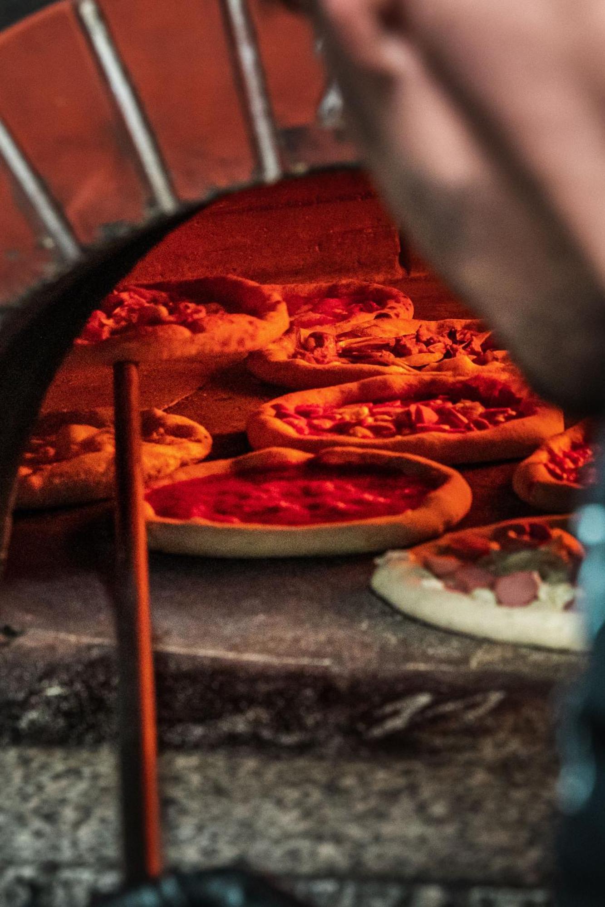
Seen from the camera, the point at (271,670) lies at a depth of 1253 millimetres.
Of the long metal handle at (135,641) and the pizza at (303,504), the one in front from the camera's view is the long metal handle.
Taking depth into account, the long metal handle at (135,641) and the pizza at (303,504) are 438 millimetres apart.
